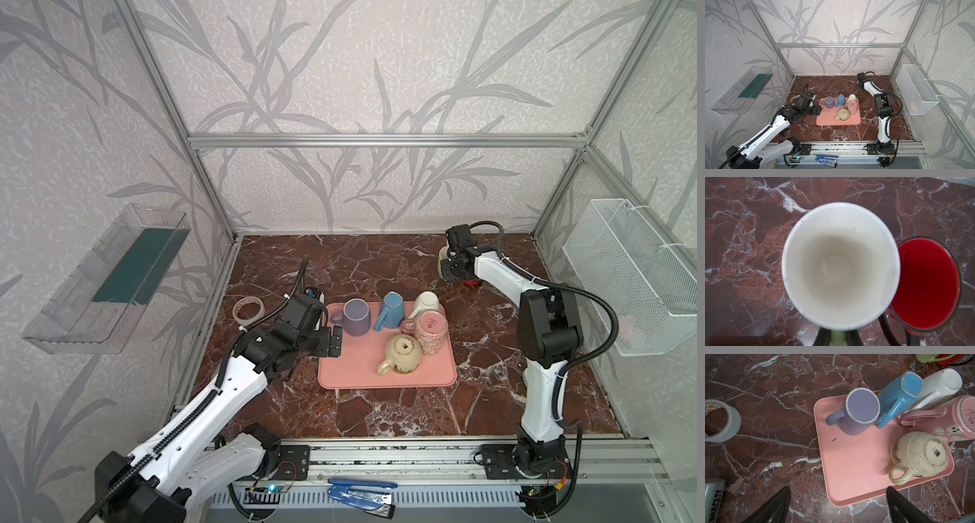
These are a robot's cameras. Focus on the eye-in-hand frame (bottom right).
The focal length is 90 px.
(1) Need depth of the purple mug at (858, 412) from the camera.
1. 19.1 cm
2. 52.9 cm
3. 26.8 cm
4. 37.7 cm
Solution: 1
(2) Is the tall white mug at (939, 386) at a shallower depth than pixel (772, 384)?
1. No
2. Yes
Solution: 2
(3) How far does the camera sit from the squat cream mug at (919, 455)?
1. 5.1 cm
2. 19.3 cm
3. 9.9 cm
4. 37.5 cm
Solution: 2
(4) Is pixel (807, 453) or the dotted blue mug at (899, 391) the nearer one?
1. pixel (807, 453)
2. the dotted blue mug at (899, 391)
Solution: 2
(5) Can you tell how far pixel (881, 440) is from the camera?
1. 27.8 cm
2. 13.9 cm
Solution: 1
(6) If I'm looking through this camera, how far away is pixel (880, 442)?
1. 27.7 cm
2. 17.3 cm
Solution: 1
